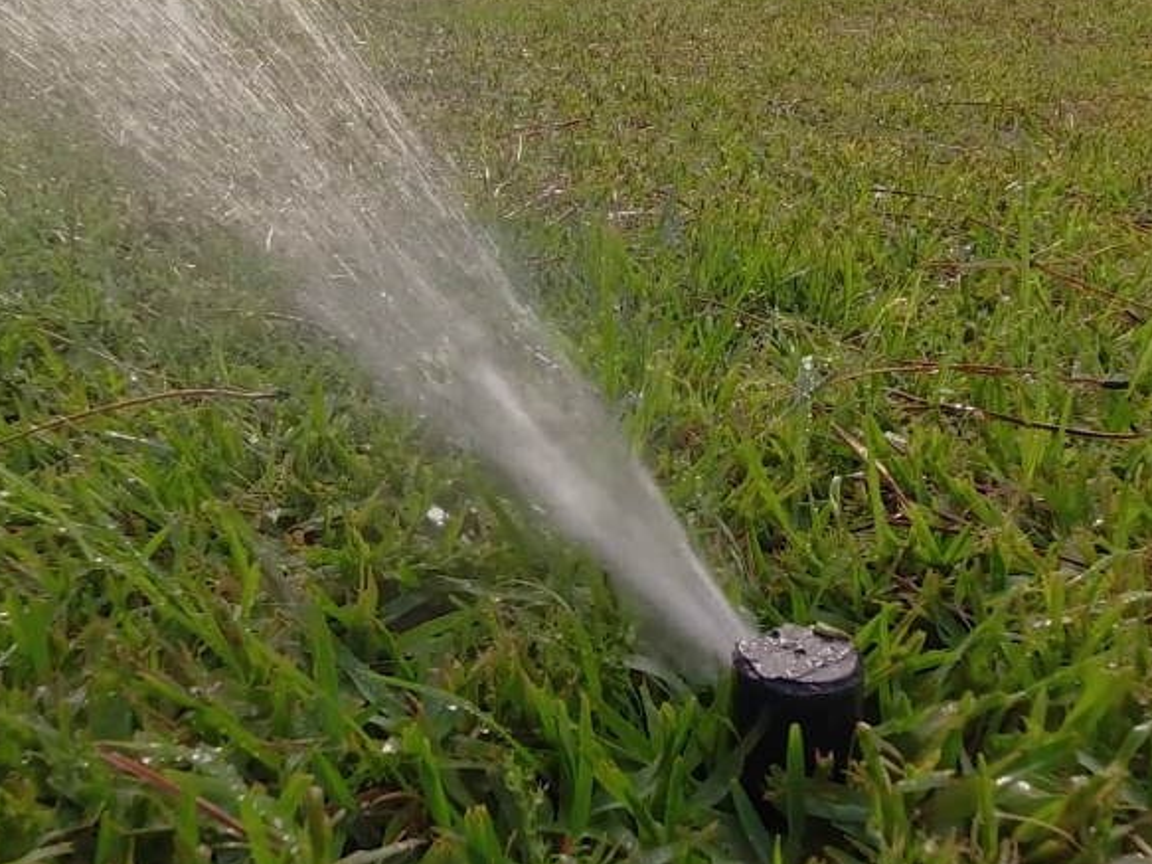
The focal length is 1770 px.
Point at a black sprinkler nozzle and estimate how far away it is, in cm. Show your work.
Position in the image: (795, 698)
Opposite edges: (765, 807), (819, 627)
Size in the image = √((819 - 765)² + (807 - 627)²) = 188 px
Physical size ≈ 5.8 cm
Distance from the camera = focal length · physical size / size in the image = 1770 · 5.8 / 188 = 54.6 cm
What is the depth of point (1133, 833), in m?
0.546
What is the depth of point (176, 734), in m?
0.556
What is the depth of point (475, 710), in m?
0.561
